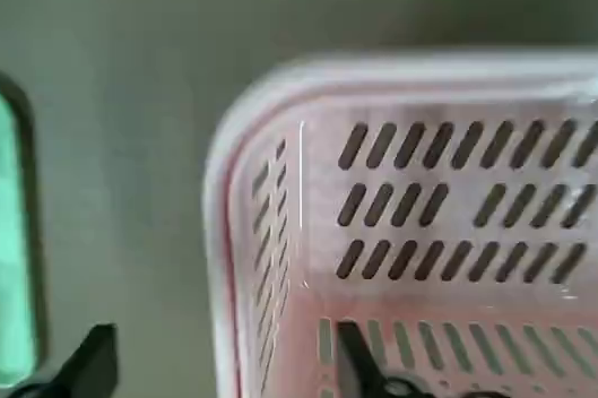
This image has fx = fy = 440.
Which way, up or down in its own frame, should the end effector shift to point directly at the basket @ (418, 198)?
up
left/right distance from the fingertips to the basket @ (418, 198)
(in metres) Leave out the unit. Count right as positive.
+0.119
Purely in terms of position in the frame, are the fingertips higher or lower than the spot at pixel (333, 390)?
higher
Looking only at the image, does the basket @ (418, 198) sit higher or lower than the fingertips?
higher
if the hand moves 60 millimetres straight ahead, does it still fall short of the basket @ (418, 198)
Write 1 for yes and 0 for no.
1
